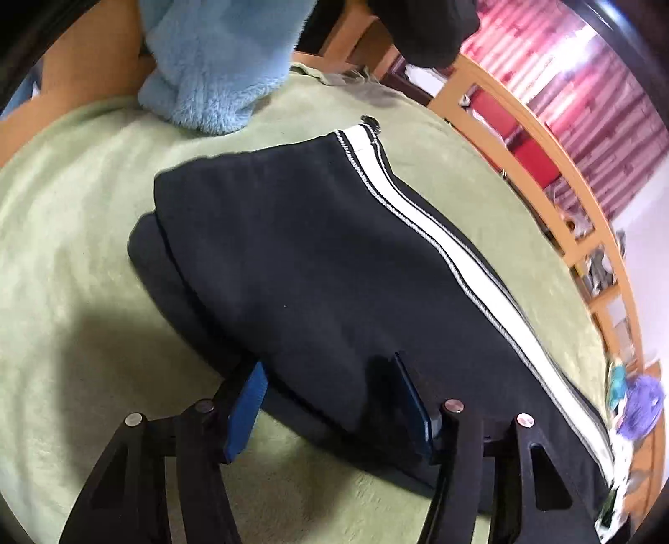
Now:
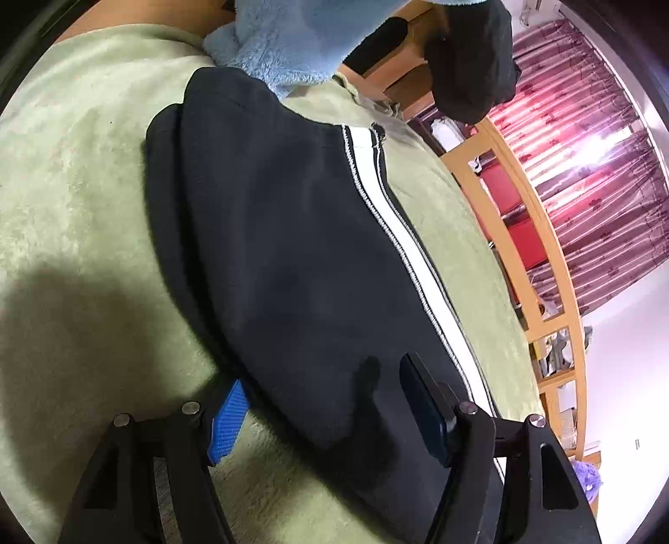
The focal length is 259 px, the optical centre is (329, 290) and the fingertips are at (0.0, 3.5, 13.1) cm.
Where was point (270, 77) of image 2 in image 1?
[224, 108]
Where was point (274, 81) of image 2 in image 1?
[231, 110]
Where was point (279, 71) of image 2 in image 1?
[231, 98]
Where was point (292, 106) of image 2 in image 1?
[264, 125]
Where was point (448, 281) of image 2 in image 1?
[479, 243]
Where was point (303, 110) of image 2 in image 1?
[277, 123]
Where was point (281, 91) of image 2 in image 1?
[243, 114]
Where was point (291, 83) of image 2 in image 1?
[250, 102]
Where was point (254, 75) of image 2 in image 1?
[207, 116]
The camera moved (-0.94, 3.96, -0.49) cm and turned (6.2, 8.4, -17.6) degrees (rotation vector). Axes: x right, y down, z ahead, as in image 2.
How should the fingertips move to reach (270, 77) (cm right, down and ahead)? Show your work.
In image 1: (224, 108)
Lens distortion: too large to triangulate
Estimated depth ≈ 18.3 cm
Right of the camera ≈ -5.8 cm
Down from the camera ≈ -20.8 cm
From the fingertips = (right, down, depth) − fingertips = (-5.8, -20.8, 18.3) − (0.0, 3.5, 13.1) = (-5.8, -24.3, 5.2) cm
Between the fingers? no
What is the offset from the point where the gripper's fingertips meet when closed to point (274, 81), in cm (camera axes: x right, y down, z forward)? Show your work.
In image 1: (231, 110)
Lens distortion: too large to triangulate
Estimated depth ≈ 19.0 cm
Right of the camera ≈ -5.5 cm
Down from the camera ≈ -20.8 cm
From the fingertips = (right, down, depth) − fingertips = (-5.5, -20.8, 19.0) − (0.0, 3.5, 13.1) = (-5.5, -24.3, 5.9) cm
Between the fingers? no
